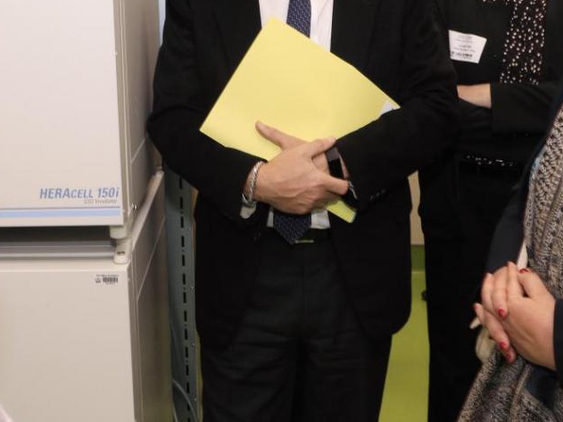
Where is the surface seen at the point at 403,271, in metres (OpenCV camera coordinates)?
(0.25, 0.12, 1.87)

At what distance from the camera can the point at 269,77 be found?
1685 mm

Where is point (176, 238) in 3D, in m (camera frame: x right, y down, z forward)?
(-0.26, 0.07, 2.28)

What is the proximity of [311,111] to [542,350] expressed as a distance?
24.8 inches

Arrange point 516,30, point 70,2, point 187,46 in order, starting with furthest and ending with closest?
point 516,30, point 187,46, point 70,2

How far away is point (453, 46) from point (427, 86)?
368mm

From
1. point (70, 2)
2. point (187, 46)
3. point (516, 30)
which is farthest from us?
point (516, 30)

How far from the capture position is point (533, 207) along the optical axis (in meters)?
1.51

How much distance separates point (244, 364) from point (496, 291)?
1.87 feet

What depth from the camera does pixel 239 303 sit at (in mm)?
1773

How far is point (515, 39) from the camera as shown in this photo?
2097 mm

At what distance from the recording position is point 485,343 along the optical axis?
1623mm

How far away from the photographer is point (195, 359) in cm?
251

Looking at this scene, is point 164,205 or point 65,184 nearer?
point 65,184

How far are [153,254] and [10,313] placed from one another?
0.49 m

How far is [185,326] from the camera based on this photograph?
2.38 metres

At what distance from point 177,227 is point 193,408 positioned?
0.58 m

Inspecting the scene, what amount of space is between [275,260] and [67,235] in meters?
0.40

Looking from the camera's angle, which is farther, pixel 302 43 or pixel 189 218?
pixel 189 218

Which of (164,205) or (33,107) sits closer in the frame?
(33,107)

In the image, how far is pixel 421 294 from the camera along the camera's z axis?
4.43 m

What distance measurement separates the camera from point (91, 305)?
1.62 metres

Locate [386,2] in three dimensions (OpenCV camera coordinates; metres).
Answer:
(0.20, -0.41, 1.78)
